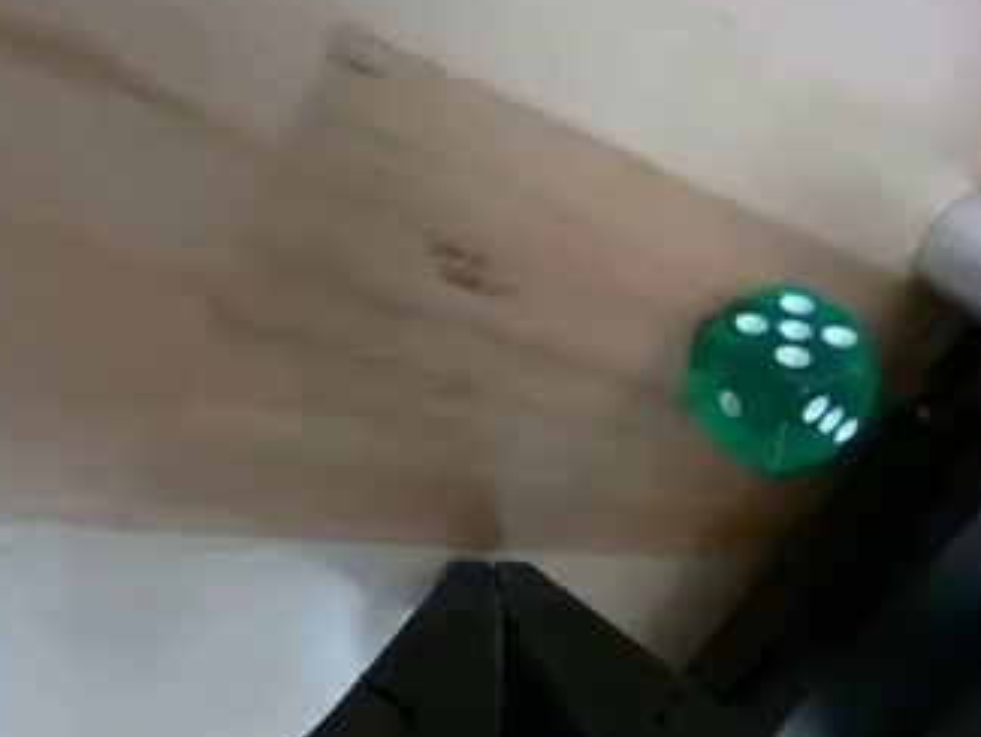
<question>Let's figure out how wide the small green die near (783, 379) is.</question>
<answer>1.9 cm</answer>
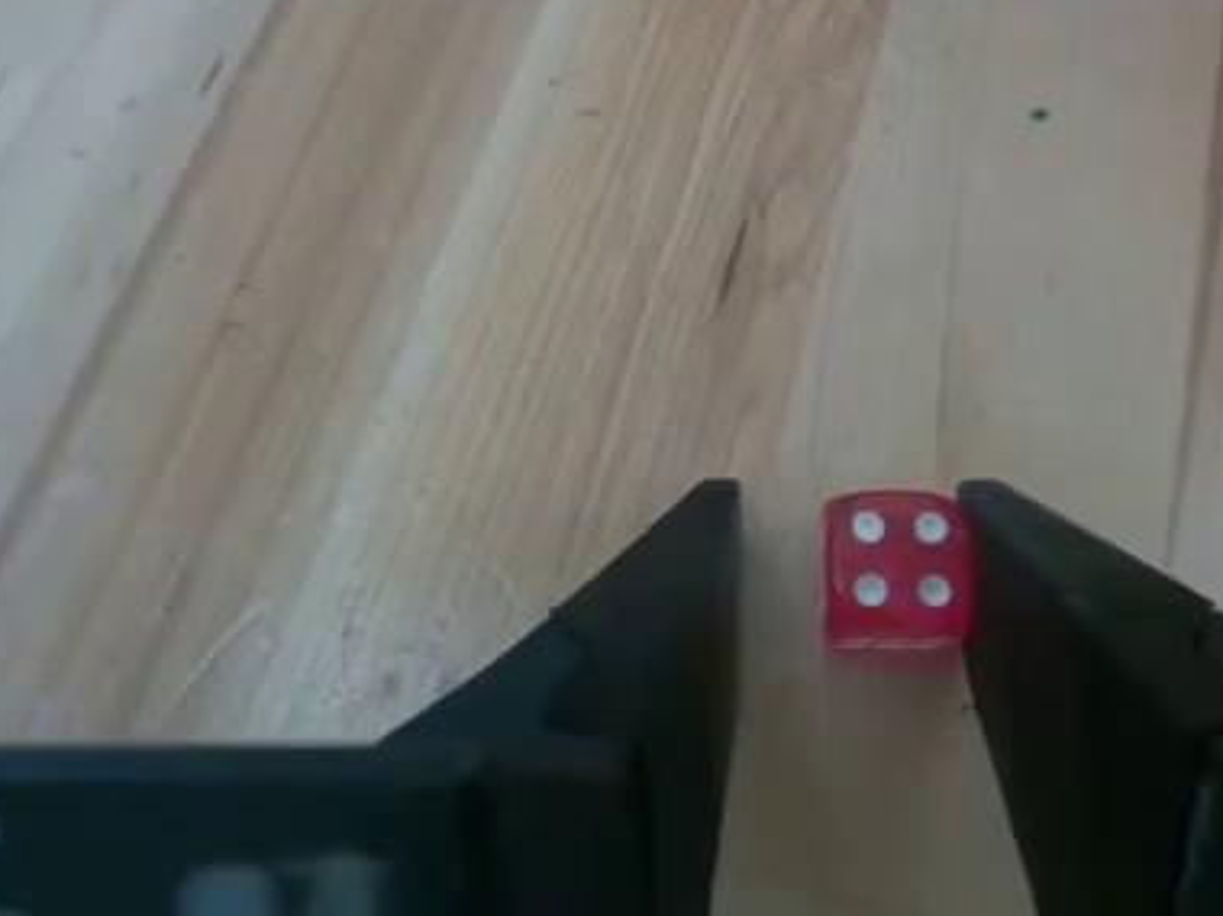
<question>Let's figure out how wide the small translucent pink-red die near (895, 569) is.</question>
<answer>1.3 cm</answer>
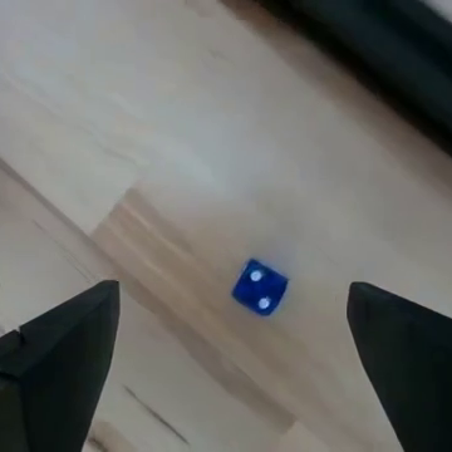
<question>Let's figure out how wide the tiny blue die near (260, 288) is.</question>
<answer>1.4 cm</answer>
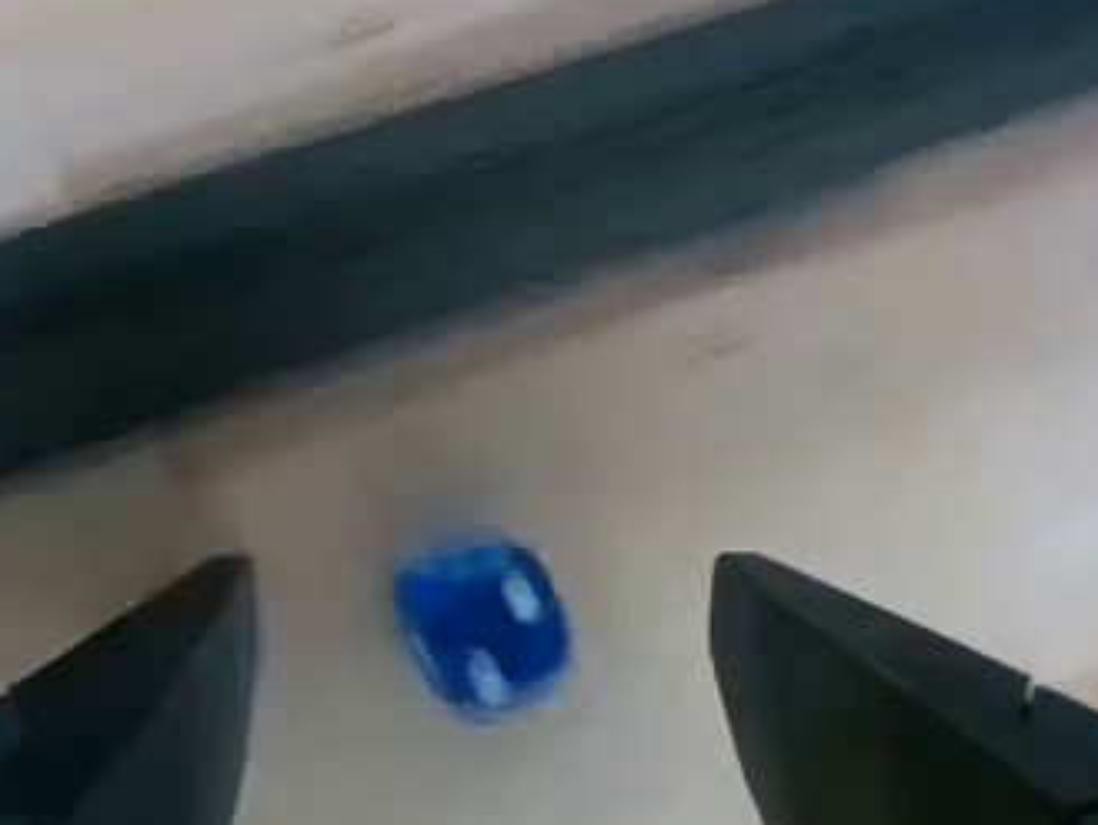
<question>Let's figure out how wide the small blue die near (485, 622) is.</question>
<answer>1.6 cm</answer>
